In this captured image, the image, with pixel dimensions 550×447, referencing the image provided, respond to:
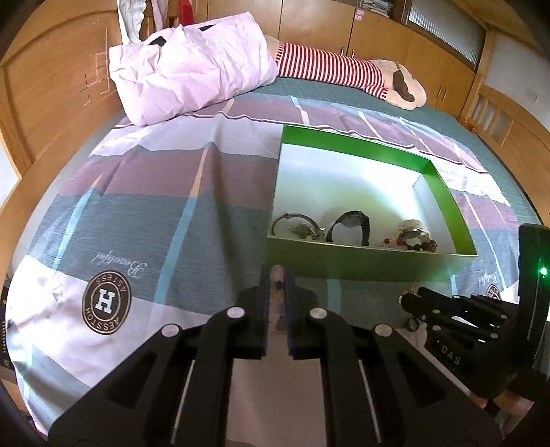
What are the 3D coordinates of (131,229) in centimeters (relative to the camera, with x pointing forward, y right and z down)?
(24.0, -19.5, 1.5)

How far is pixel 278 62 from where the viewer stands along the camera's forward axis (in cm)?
70.6

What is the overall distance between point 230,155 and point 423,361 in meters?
0.37

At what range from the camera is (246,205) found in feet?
0.94

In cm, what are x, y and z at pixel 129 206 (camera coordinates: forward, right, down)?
(26.4, -21.9, -1.9)

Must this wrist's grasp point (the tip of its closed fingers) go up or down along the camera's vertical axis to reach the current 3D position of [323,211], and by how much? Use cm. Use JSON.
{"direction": "up", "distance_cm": 4.5}

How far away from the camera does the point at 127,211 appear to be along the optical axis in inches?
10.13

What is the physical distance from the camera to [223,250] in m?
0.22

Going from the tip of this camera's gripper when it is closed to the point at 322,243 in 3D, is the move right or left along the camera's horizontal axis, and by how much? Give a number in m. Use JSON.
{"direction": "right", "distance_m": 0.040}

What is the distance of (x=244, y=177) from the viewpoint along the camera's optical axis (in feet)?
1.06

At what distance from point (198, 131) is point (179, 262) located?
0.30 meters

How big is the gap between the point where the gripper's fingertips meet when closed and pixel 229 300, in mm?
95

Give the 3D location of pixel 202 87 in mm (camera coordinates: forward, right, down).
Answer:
(441, -183, -333)

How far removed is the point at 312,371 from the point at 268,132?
42.1 centimetres

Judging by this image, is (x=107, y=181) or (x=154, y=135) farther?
(x=154, y=135)

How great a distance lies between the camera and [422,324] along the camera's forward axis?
192mm

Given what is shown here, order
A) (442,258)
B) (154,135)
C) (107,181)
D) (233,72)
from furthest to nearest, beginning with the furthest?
(233,72), (154,135), (107,181), (442,258)

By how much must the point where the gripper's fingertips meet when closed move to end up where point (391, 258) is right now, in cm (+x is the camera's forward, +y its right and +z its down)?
(5.3, 11.4, 0.4)

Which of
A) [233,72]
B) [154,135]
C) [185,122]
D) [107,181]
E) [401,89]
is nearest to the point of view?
[107,181]

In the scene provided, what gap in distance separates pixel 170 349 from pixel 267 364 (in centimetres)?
14.5

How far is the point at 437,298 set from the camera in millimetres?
142

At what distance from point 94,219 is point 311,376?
1.176 feet

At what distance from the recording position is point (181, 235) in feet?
0.81

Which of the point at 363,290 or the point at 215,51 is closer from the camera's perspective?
the point at 363,290

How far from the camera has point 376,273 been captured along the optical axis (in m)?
0.21

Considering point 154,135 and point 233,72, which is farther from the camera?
point 233,72

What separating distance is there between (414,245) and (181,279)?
31.5 centimetres
